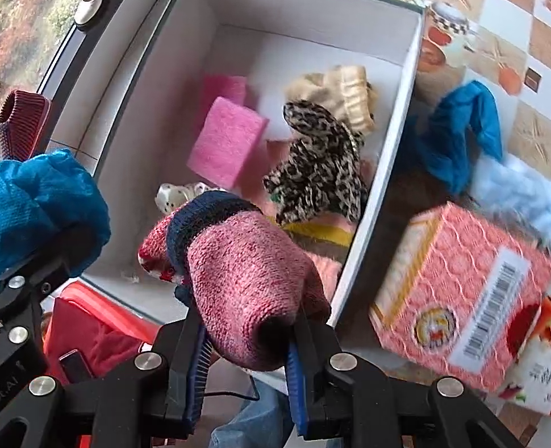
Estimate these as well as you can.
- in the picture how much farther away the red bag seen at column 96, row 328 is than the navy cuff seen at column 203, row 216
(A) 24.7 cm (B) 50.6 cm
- B
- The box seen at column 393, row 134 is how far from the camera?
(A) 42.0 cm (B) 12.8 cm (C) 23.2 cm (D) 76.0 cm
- C
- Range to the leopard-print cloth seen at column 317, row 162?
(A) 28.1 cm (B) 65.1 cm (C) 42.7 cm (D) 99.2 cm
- A
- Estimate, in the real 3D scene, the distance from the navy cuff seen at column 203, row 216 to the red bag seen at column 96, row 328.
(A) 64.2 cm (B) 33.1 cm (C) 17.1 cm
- A
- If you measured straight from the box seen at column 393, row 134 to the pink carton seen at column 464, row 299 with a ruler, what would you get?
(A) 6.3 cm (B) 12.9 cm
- B
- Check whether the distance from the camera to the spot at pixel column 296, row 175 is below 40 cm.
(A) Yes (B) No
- A
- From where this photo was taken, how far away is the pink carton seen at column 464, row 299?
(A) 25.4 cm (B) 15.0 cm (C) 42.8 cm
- B
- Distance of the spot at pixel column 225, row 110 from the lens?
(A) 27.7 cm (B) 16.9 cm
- A
